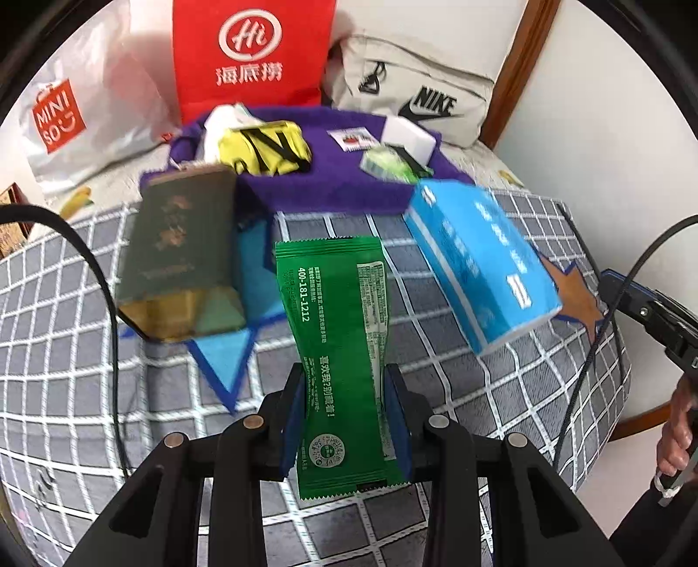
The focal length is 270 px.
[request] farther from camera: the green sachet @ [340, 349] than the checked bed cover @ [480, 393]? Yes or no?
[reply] no
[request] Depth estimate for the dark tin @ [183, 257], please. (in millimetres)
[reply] about 129 millimetres
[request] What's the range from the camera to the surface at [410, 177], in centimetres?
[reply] about 26.8 centimetres
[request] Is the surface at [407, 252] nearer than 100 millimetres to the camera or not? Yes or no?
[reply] no
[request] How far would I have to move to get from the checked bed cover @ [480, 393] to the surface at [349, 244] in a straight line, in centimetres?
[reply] about 15.6 centimetres
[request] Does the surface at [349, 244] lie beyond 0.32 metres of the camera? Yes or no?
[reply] no
